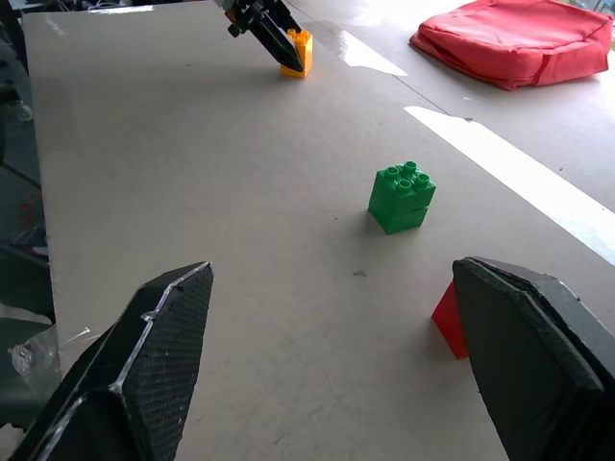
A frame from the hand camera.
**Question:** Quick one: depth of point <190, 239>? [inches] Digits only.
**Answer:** 10.5

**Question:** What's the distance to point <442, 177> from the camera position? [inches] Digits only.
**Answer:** 13.3

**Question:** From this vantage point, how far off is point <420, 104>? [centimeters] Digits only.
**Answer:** 42.9

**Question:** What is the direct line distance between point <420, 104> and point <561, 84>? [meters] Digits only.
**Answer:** 0.231

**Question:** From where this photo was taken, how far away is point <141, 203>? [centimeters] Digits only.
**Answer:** 28.8

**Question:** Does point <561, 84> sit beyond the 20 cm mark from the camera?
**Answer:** Yes.

